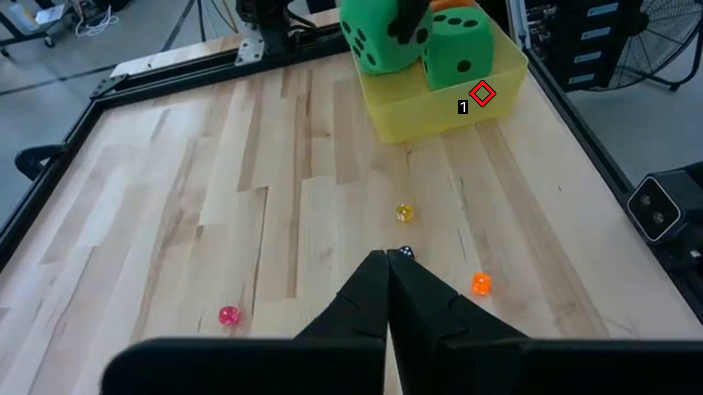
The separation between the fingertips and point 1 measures 355 millimetres.
